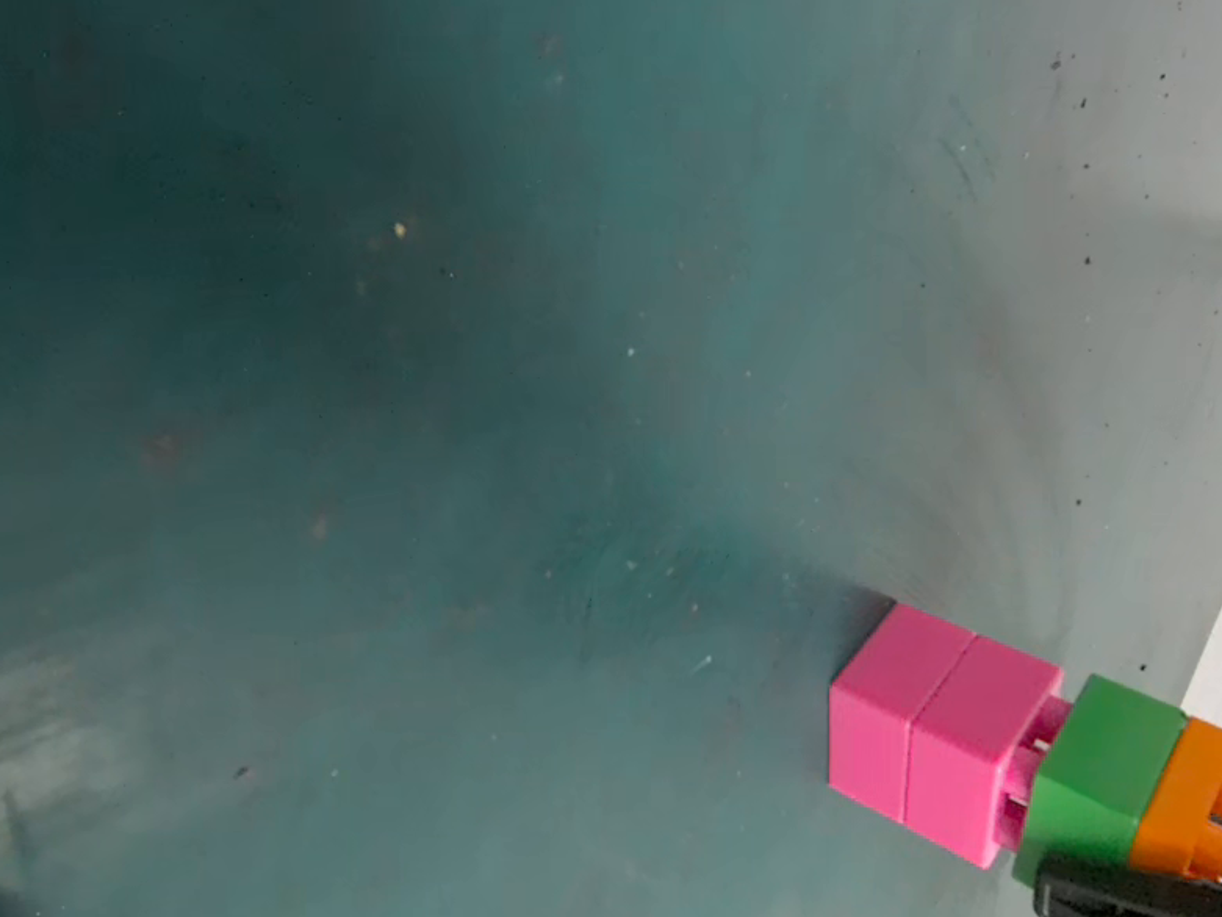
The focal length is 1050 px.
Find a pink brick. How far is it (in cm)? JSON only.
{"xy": [908, 658], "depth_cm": 21.7}
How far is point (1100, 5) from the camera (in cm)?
21.3
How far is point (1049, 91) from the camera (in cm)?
20.6
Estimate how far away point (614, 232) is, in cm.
12.4
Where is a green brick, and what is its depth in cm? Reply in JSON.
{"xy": [1117, 742], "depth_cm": 20.7}
